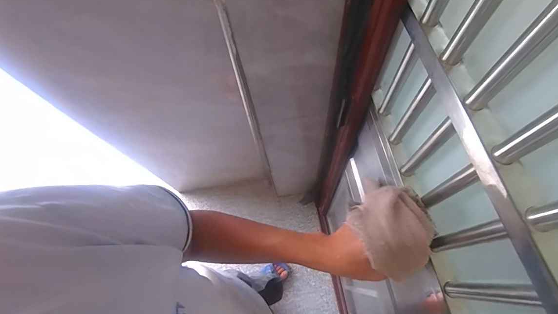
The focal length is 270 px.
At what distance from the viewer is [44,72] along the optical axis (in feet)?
2.096

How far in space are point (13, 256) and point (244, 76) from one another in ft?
1.517

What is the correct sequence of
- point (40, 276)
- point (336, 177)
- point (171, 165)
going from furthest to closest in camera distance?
point (171, 165) > point (336, 177) > point (40, 276)

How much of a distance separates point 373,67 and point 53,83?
74.5 cm

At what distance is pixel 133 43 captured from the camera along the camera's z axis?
0.611m

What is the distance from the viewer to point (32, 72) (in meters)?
0.638

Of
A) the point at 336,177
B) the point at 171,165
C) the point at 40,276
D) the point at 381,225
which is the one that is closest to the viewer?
the point at 40,276

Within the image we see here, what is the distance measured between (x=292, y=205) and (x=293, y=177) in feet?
0.767

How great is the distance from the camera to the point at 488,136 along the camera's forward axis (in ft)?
0.791

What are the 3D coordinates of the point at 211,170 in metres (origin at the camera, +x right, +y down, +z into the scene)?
(-0.306, 0.060, 1.256)

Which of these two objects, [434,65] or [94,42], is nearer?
[434,65]

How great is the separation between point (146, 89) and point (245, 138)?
0.378m

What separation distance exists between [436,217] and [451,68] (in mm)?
210

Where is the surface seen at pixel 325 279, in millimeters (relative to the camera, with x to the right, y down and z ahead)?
(222, 575, 1301)

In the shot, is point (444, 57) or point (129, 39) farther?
point (129, 39)

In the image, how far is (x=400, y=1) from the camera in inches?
13.03

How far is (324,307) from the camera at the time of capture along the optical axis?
4.119 feet

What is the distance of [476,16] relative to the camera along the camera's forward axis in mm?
227

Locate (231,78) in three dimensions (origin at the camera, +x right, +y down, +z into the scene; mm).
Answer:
(-137, -231, 795)

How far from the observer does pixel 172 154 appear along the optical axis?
107.4cm

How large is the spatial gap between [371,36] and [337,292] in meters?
1.192

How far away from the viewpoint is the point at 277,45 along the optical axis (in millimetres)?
502

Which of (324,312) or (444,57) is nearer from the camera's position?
(444,57)
